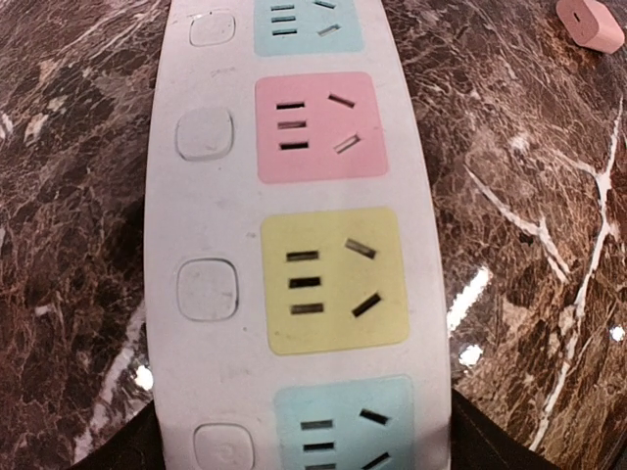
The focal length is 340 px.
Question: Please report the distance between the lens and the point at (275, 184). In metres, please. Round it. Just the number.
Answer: 0.08

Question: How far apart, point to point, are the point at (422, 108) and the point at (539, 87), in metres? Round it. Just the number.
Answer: 0.09

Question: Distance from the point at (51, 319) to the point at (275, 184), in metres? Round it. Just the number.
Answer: 0.10

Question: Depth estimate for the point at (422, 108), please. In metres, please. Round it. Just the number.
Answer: 0.13

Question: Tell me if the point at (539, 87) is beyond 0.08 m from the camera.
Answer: yes

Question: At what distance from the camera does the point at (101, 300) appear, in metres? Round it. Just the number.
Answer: 0.10

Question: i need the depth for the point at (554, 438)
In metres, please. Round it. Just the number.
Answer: 0.11

